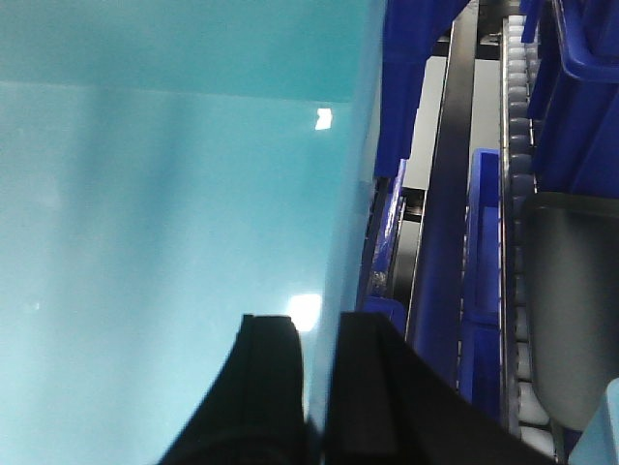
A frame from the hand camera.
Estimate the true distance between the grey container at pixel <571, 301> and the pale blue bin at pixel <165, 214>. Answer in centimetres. 39 cm or so.
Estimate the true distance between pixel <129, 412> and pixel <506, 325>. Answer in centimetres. 35 cm or so.
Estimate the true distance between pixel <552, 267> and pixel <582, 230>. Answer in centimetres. 6 cm or so.
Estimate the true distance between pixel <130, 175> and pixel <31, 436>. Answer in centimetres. 13 cm or so.
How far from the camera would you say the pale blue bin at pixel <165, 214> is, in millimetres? Estimated at 227 mm.
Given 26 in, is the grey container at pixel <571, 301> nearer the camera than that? yep
